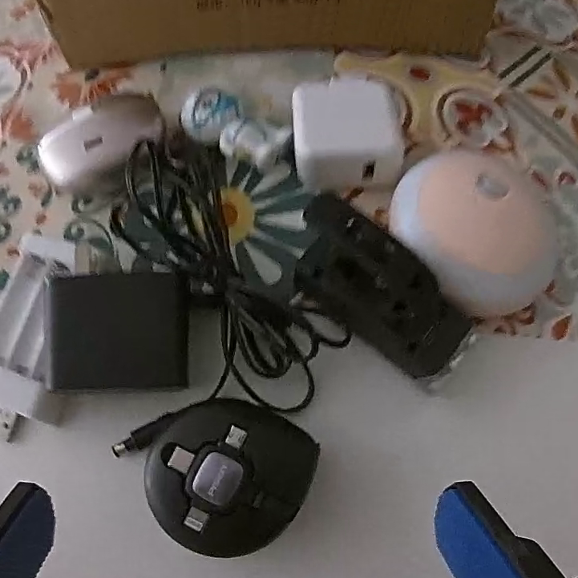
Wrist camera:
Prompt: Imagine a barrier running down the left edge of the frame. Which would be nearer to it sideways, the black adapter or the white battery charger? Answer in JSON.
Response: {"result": "the white battery charger"}

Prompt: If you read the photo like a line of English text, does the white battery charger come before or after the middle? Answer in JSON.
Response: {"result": "before"}

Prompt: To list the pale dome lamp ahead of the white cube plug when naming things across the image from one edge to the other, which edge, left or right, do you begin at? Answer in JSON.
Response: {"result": "right"}

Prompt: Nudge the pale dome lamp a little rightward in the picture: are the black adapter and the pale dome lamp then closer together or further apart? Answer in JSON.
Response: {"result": "further apart"}

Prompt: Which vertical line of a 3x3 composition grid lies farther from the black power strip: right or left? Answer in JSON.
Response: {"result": "left"}

